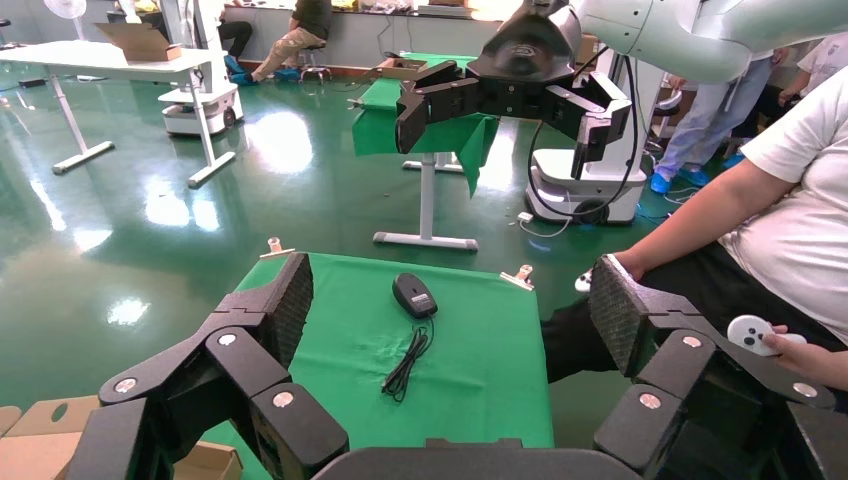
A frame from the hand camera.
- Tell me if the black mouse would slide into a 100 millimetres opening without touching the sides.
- Yes.
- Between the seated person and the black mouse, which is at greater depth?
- The black mouse.
